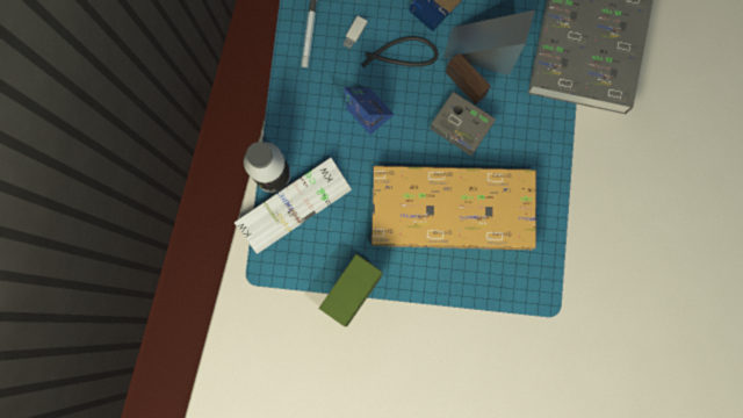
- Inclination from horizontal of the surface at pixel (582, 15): 0°
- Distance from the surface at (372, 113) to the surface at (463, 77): 14.2 cm
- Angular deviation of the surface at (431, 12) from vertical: 89°
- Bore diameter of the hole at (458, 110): 1.3 cm
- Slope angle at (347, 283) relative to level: 0°
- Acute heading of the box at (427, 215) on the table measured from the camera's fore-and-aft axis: 85°
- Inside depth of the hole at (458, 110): 1.5 cm
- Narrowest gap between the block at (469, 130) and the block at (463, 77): 0.9 cm
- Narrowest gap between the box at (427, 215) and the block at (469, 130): 2.3 cm
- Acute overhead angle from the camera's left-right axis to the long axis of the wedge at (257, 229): 34°
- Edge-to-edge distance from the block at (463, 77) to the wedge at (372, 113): 9.2 cm
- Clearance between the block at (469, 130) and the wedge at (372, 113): 5.3 cm
